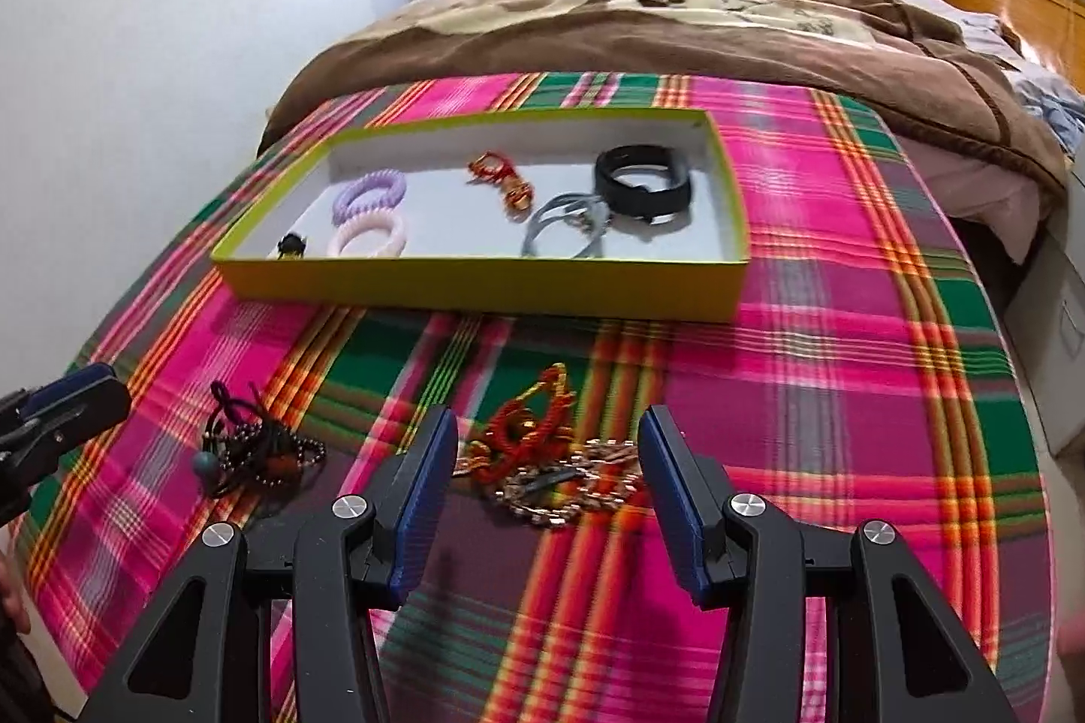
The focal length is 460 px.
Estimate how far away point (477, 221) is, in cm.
25.2
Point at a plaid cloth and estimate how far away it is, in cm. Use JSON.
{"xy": [857, 392], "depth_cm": 14.8}
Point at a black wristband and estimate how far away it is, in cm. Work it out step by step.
Position in the image: (637, 202)
Edge pixels: (595, 182), (691, 182)
Size in the image = 691 - 595 = 96 px
Physical size: about 5.0 cm
Depth = focal length * physical size / size in the image = 460 * 5.0 / 96 = 24.0 cm
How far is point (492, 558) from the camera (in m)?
0.128
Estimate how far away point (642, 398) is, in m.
0.163
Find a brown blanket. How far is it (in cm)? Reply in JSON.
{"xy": [578, 32], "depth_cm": 74.4}
